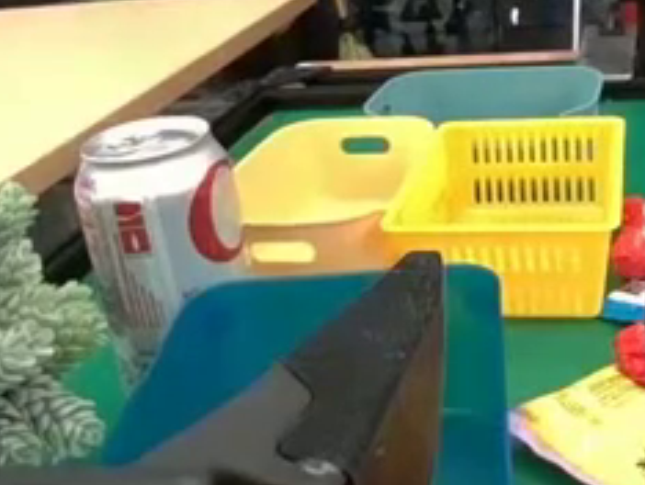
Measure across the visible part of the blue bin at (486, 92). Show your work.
Actual size: about 16.7 cm
Edge pixels: (367, 99), (601, 89)
Size in the image = sqrt((601 - 367)^2 + (99 - 89)^2) = 234 px
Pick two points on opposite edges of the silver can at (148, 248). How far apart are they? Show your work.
Actual size: about 6.2 cm
Edge pixels: (94, 264), (240, 223)
Size in the image = sqrt((240 - 94)^2 + (264 - 223)^2) = 152 px
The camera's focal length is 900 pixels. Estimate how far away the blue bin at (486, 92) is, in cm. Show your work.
Depth = focal length * actual size / size in the image = 900 * 16.7 / 234 = 64.2 cm
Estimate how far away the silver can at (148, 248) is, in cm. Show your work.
Depth = focal length * actual size / size in the image = 900 * 6.2 / 152 = 36.7 cm
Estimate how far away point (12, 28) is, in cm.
127.5
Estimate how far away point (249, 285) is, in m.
0.369
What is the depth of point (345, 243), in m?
0.440
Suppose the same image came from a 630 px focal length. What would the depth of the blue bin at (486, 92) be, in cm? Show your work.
Depth = focal length * actual size / size in the image = 630 * 16.7 / 234 = 45.0 cm
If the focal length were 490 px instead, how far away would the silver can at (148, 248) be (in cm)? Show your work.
Depth = focal length * actual size / size in the image = 490 * 6.2 / 152 = 20.0 cm
